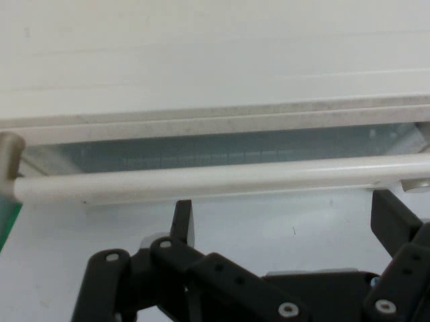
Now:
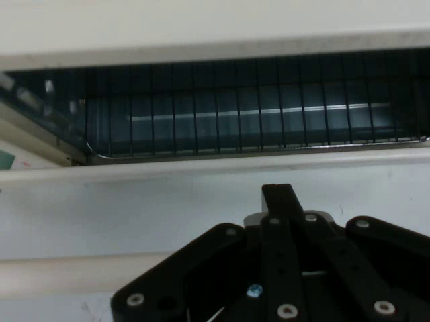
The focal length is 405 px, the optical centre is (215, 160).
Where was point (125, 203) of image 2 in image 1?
[120, 229]
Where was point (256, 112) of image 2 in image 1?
[226, 154]
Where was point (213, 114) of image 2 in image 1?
[192, 157]
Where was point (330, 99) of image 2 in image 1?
[282, 144]
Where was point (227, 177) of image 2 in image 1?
[203, 206]
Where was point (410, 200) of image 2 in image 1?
[348, 222]
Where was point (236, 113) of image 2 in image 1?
[210, 155]
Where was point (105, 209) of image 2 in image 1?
[104, 234]
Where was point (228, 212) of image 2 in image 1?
[204, 234]
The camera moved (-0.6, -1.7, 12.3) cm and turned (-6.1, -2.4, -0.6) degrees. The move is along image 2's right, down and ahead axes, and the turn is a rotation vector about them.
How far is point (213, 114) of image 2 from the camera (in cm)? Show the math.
Same point in image 1: (192, 157)
Lens distortion: small
With the camera's turn undone = (192, 157) rotated by (6.1, 2.4, 0.6) degrees = (209, 114)
Disparity in x = 209 - 213 = -4 px, too small to triangulate
Depth by eye ≈ 48.2 cm
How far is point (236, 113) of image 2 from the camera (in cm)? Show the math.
Same point in image 1: (210, 155)
Lens distortion: small
With the camera's turn undone = (210, 155) rotated by (6.1, 2.4, 0.6) degrees = (227, 112)
Disparity in x = 227 - 236 = -9 px, too small to triangulate
Depth by eye ≈ 48.1 cm
